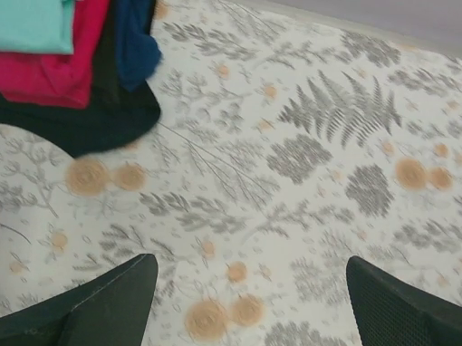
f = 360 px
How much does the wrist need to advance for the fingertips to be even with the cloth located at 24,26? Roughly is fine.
approx. 22 cm

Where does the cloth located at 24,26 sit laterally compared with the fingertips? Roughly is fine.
left 18 cm

